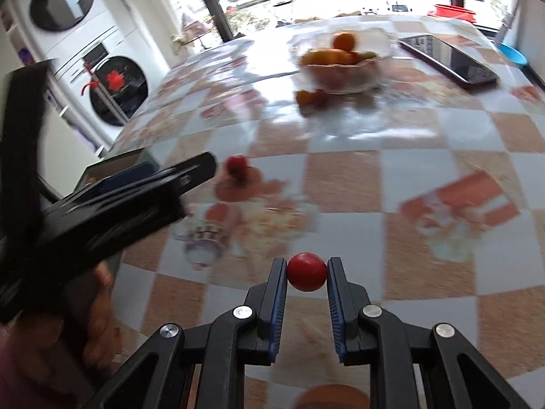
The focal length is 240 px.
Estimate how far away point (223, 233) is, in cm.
19.9
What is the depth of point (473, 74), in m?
0.226
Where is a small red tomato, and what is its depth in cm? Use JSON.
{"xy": [307, 271], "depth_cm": 11.0}
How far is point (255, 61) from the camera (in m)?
0.386
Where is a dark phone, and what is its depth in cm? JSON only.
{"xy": [450, 57], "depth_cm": 25.5}
